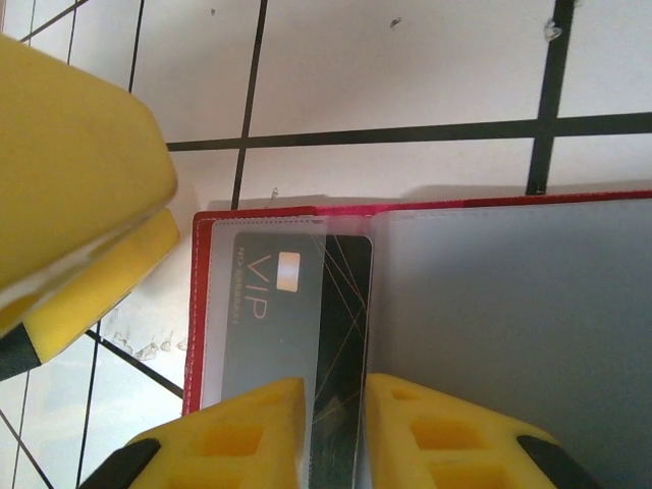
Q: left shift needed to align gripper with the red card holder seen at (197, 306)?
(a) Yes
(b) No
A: (a)
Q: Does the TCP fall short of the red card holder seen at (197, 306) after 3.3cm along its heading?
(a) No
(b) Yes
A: (b)
